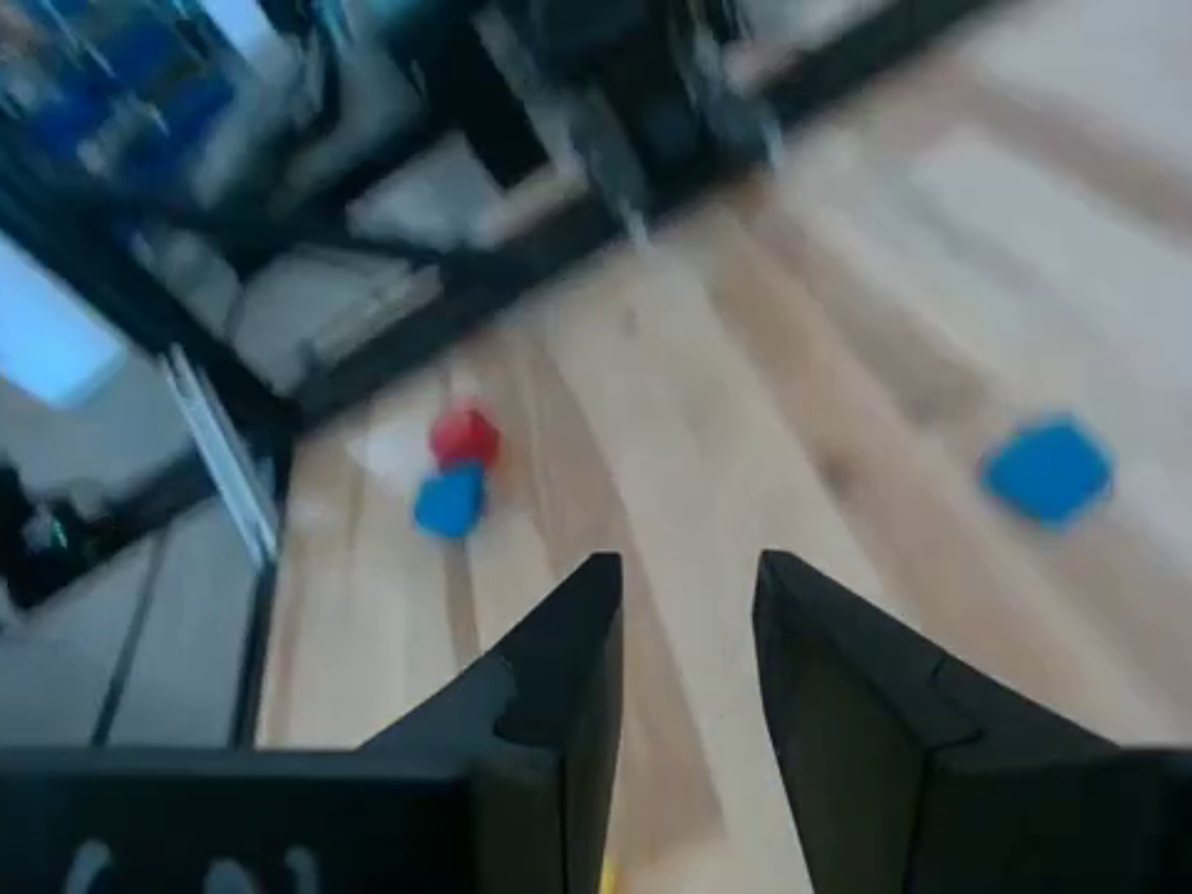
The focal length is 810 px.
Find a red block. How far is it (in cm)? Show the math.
Position in the image: (463, 438)
Edges: (430, 437), (500, 437)
Size in the image = 500 - 430 = 70 px
True size ≈ 4.1 cm
Distance from the camera = focal length × true size / size in the image = 810 × 4.1 / 70 = 47.4 cm
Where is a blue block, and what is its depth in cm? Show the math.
Position in the image: (1046, 470)
Edges: (1014, 508), (1086, 436)
Size in the image = √((1086 - 1014)² + (508 - 436)²) = 102 px
True size ≈ 3.5 cm
Distance from the camera = focal length × true size / size in the image = 810 × 3.5 / 102 = 27.8 cm
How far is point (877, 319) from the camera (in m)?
0.395
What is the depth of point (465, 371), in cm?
57.0
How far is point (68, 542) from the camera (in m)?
0.625
